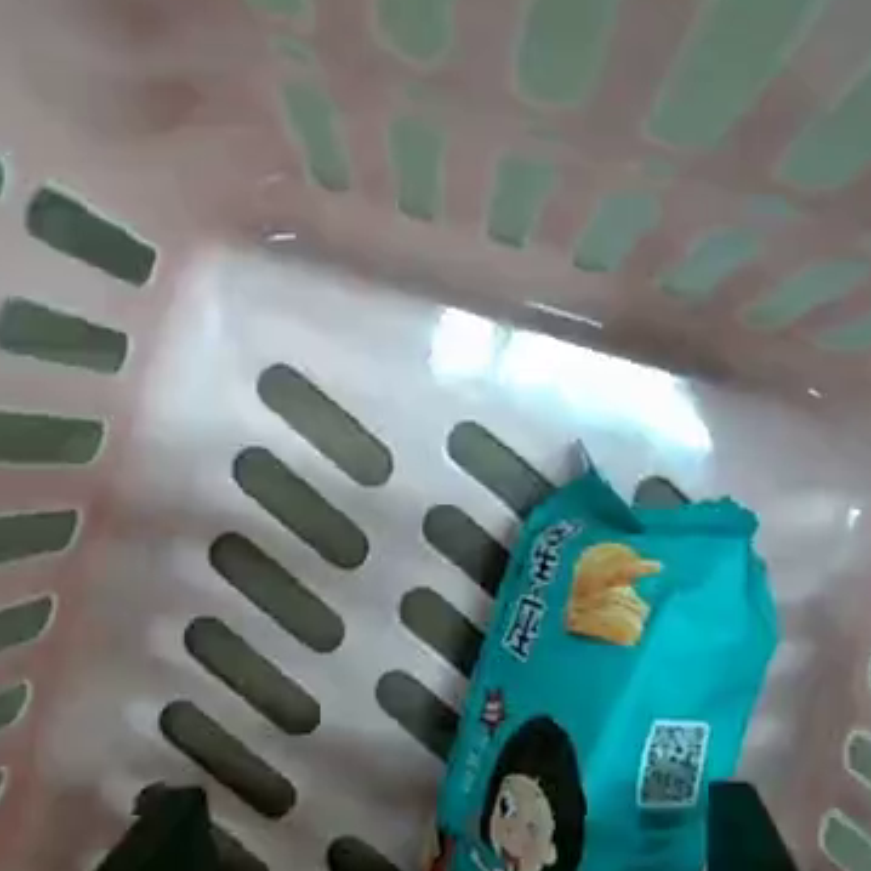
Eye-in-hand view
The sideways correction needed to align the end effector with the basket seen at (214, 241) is 2.0 inches to the left.
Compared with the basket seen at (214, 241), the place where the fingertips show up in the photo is lower.
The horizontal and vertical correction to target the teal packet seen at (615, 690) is 0.9 inches to the right and 0.8 inches up.
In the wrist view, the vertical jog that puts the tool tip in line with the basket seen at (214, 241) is 3.8 inches up.
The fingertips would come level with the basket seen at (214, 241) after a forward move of 1.6 inches.
